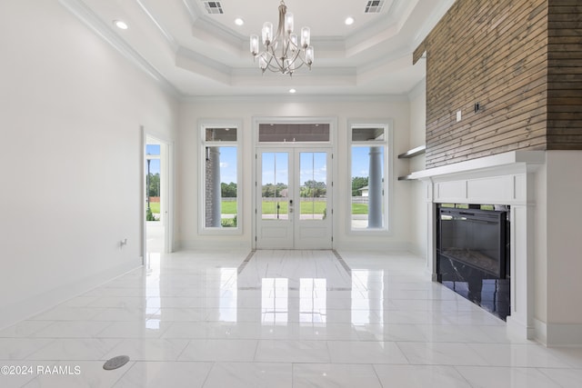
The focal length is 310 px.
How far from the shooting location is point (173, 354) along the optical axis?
235 cm

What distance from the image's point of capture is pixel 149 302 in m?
3.50

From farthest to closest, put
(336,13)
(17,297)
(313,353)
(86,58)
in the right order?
(336,13)
(86,58)
(17,297)
(313,353)

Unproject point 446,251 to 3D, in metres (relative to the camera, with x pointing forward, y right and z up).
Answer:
(4.12, 2.10, -0.77)

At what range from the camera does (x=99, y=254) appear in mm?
4109

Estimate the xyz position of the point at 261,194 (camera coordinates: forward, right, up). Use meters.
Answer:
(6.91, -0.67, -0.02)

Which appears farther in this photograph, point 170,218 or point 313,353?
point 170,218

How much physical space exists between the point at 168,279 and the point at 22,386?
2481mm

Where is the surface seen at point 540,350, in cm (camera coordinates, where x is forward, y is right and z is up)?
(243, 199, -124)

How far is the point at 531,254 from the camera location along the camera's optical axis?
2604mm

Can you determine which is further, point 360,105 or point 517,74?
point 360,105

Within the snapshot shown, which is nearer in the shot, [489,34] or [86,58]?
[489,34]

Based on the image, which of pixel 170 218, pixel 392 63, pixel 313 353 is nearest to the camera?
pixel 313 353

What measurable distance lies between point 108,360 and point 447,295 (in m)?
3.59

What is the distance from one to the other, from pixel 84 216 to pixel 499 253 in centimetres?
471

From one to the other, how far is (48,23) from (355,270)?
16.6 feet

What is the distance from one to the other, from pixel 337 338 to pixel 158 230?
6.99 m

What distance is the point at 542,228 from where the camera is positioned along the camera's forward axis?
253cm

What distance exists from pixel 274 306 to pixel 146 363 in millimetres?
1425

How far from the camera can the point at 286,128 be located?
6.92m

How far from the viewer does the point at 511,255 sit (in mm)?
2785

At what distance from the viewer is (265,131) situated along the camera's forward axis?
22.7 ft

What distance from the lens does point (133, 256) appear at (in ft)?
16.2
